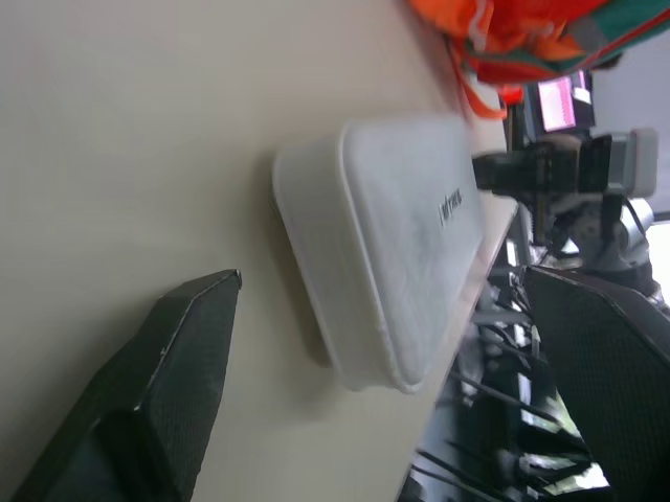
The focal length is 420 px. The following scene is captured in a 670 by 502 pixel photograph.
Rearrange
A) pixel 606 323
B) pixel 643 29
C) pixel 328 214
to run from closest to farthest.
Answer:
pixel 606 323 < pixel 328 214 < pixel 643 29

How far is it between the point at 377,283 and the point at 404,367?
1.05 inches

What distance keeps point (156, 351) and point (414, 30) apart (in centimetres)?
31.9

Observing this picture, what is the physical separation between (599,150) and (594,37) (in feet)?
0.300

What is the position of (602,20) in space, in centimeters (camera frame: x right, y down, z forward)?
(20.3, -17.7, 31.0)

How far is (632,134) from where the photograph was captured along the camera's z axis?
298 millimetres

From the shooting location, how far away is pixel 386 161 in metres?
0.121

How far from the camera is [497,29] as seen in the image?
0.329 meters

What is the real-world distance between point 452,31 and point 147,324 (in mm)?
344

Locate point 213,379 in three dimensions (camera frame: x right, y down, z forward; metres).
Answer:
(-0.024, 0.024, 0.080)

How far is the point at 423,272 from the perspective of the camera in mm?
138

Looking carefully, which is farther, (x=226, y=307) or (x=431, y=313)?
(x=431, y=313)

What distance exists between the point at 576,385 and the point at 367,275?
0.053m

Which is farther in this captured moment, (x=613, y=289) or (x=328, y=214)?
(x=328, y=214)

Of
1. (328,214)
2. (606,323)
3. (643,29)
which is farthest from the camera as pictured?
(643,29)

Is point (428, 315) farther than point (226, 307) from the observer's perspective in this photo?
Yes

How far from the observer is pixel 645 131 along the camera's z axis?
298mm

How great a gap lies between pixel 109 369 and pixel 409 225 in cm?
9.4

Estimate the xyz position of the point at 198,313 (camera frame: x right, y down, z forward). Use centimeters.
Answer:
(-2.5, 1.1, 7.5)

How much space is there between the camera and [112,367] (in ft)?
0.200

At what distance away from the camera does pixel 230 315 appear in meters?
0.094

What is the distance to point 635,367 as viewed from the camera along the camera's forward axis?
2.50 inches

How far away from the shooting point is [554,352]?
8.6 centimetres
